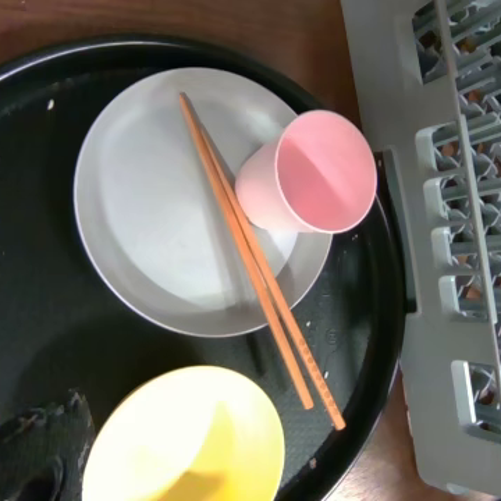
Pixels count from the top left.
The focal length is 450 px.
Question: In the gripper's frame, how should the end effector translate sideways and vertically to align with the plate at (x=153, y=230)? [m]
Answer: left: 0.109 metres / down: 0.050 metres

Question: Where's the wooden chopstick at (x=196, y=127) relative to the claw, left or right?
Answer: left

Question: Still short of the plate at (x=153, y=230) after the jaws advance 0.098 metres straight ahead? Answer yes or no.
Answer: yes

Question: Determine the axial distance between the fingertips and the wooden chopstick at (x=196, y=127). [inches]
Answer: 10.1 inches

